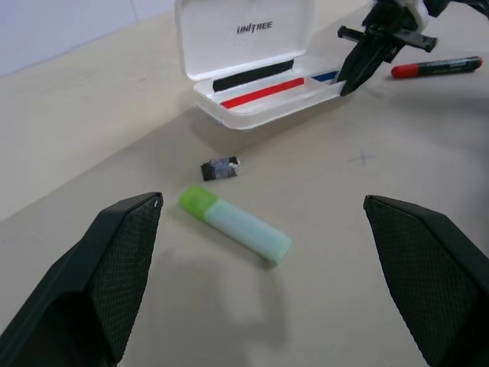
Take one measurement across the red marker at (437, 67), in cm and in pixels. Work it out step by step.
Actual size ~ 12.1 cm
Edges: (391, 73), (481, 63)
Apparent size = sqrt((481 - 391)**2 + (73 - 63)**2) = 91 px
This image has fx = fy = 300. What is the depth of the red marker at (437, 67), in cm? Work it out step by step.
Distance = focal length * actual size / apparent size = 300 * 12.1 / 91 = 39.9 cm
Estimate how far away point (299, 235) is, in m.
0.231
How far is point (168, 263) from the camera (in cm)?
22.2
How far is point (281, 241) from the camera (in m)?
0.226
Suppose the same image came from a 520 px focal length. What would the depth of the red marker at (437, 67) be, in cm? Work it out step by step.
Distance = focal length * actual size / apparent size = 520 * 12.1 / 91 = 69.1 cm
